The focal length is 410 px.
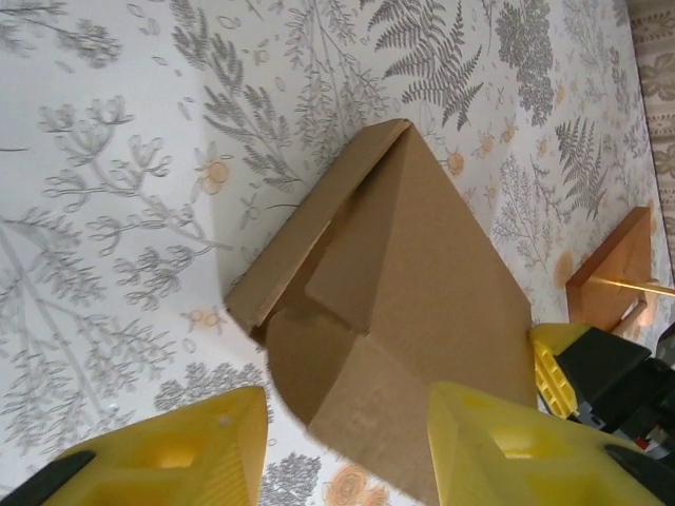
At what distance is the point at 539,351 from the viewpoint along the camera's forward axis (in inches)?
11.34

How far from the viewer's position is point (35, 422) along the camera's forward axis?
0.599ft

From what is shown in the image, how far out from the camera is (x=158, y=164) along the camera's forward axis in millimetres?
197

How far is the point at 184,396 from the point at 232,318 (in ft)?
0.162

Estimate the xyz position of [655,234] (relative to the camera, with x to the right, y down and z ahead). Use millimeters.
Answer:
(508, -31, 657)

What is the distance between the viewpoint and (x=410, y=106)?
290 millimetres

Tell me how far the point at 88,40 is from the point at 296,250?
128mm

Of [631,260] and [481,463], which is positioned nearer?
[481,463]

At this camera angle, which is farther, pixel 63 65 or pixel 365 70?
pixel 365 70

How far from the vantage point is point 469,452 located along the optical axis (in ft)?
0.211

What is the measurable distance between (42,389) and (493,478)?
20.2cm

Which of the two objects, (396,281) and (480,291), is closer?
(396,281)

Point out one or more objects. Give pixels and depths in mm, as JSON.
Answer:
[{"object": "desk", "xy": [107, 159], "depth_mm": 184}, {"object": "paper box", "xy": [422, 307], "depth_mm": 185}]

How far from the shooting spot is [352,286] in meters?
0.169

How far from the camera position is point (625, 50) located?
1.591ft

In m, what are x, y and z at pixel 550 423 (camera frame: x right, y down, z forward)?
(0.036, 0.029, 0.070)

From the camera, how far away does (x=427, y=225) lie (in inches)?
8.43

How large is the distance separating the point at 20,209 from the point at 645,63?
2.192 feet
